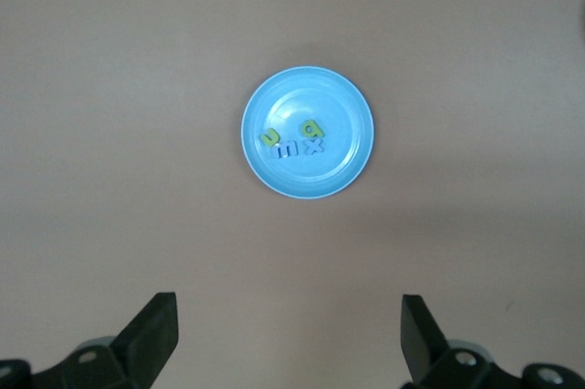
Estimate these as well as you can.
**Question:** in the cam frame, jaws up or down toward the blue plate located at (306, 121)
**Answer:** up

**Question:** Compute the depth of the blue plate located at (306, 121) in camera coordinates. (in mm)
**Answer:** 590

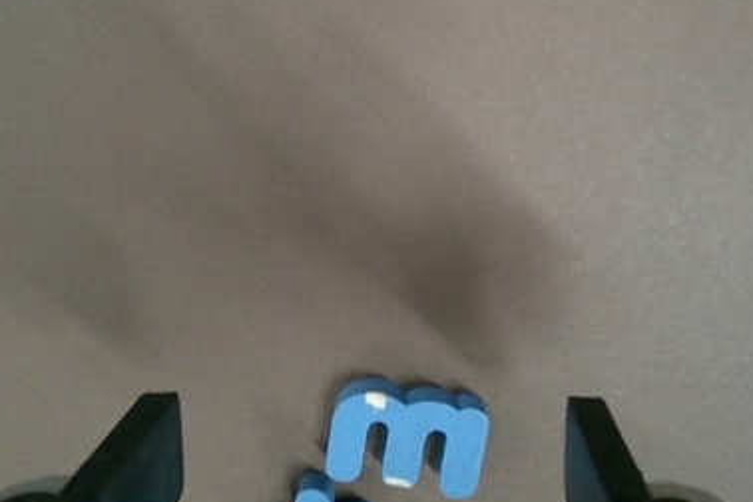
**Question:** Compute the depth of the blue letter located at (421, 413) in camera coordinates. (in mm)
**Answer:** 175

